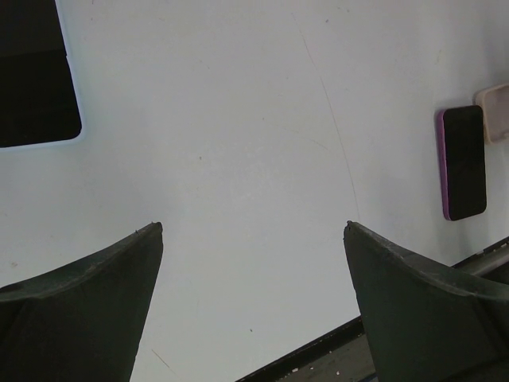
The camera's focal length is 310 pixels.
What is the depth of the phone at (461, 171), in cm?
41.1
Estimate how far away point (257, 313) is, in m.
0.33
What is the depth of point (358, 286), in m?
0.13
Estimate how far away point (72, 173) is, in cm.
26.6
